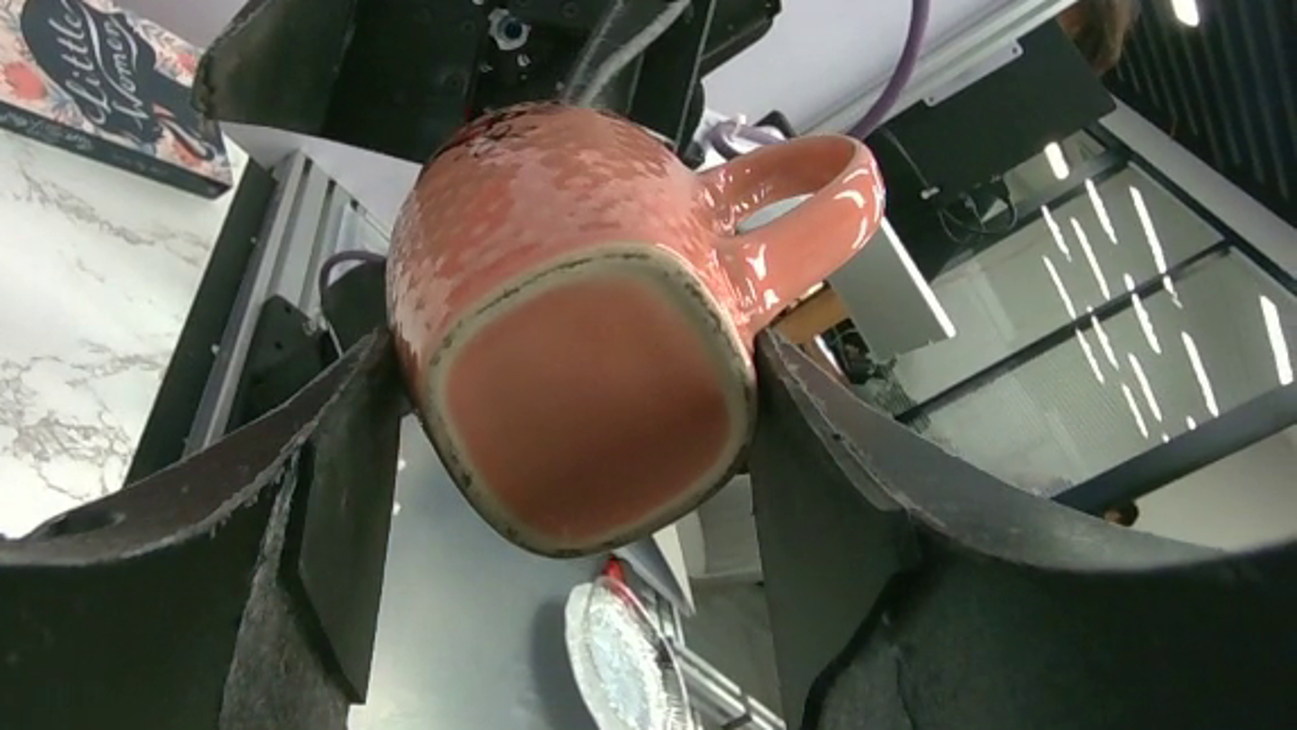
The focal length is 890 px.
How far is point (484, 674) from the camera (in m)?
0.619
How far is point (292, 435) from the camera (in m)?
0.097
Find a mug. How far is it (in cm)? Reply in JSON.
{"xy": [581, 292], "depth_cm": 11.4}
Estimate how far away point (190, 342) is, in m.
0.564
